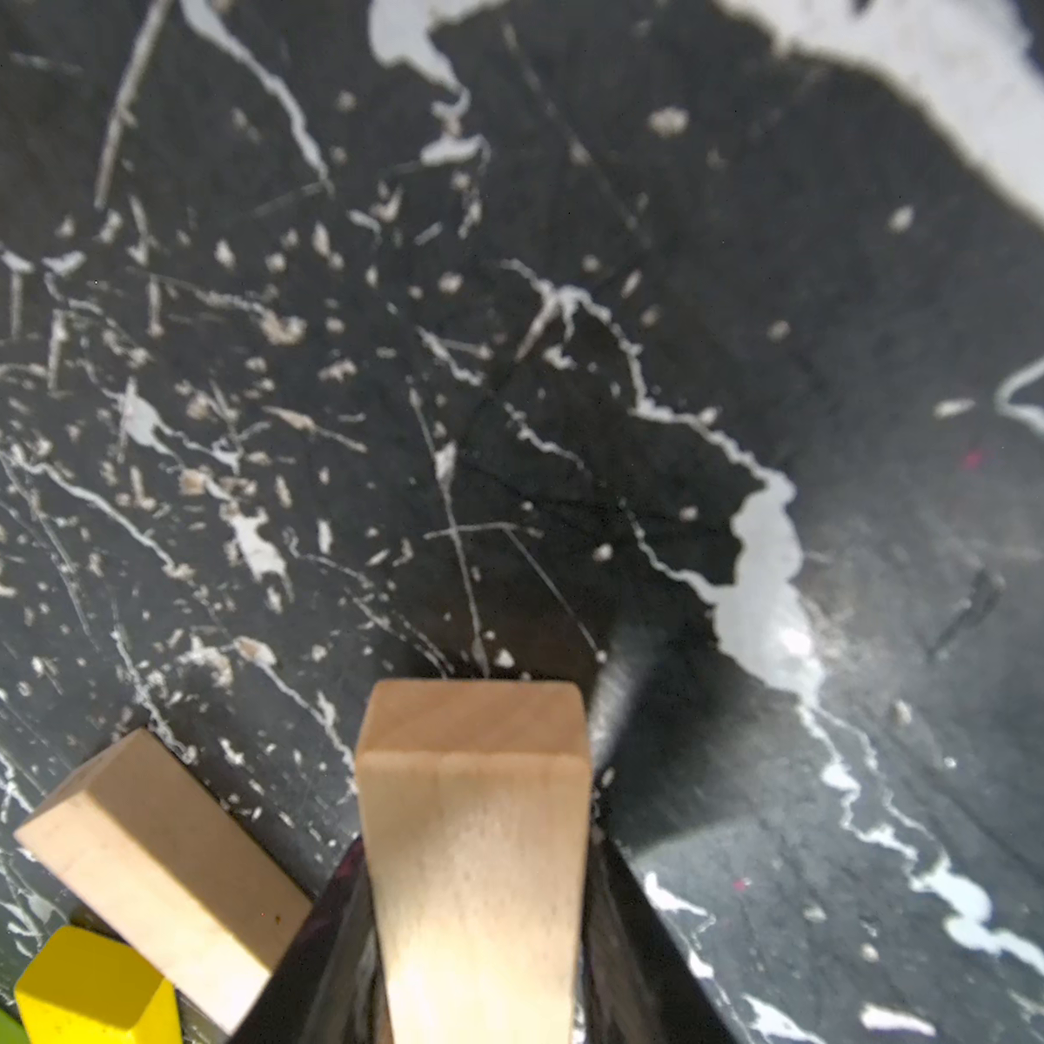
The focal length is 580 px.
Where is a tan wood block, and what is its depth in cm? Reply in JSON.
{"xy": [472, 759], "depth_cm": 6.6}
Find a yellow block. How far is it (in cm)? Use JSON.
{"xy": [90, 991], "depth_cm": 12.0}
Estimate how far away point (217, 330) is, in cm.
7.3
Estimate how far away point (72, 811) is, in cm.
9.3
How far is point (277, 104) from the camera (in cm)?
6.2
